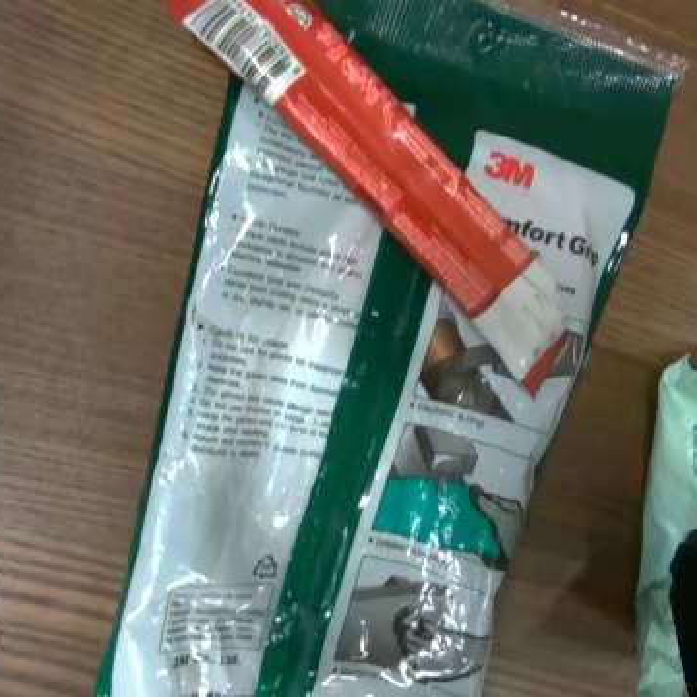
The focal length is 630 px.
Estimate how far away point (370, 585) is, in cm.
20.8
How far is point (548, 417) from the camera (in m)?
0.206
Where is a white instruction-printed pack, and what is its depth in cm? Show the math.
Position in the image: (355, 434)
Opposite edges: (183, 323), (563, 407)
Size in the image = √((563 - 183)² + (407 - 323)²) = 389 px
True size ≈ 12.4 cm
Distance from the camera = focal length · true size / size in the image = 630 · 12.4 / 389 = 20.1 cm
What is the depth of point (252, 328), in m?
0.187
